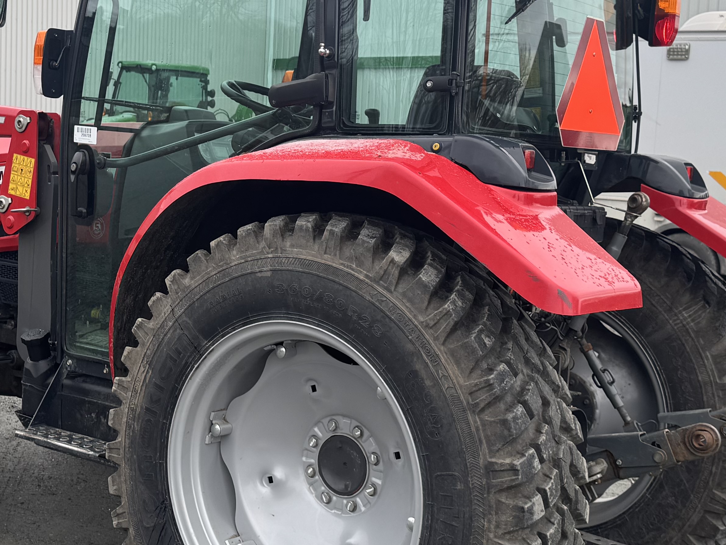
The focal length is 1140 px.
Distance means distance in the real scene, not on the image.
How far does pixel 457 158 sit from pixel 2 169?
217 cm

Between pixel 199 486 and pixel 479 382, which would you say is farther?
pixel 199 486

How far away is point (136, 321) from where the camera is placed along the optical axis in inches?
125

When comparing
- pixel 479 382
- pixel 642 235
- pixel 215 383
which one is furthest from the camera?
pixel 642 235

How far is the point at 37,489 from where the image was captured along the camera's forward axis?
4.47 m

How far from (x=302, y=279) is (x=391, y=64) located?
694mm

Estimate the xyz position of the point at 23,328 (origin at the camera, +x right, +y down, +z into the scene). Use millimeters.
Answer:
(-1157, 190, 3803)

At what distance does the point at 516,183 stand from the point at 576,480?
2.27ft

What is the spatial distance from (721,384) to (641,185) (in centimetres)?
67

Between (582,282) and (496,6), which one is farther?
(496,6)

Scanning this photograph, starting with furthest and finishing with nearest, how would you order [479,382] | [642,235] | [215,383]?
1. [642,235]
2. [215,383]
3. [479,382]

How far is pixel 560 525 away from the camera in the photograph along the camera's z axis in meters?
2.50

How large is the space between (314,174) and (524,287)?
582 mm

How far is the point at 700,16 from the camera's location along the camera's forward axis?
11.3 meters

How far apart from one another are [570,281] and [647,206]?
1327 millimetres

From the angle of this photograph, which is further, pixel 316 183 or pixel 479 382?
pixel 316 183

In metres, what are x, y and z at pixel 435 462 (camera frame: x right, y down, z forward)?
(0.16, 0.41, 2.53)

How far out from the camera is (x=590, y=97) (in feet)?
11.1

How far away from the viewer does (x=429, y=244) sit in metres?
2.71

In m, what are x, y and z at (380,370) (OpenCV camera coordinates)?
(0.04, 0.22, 2.62)

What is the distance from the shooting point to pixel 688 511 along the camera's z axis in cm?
359

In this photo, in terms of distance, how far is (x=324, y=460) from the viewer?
291 centimetres

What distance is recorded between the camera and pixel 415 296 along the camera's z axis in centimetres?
256
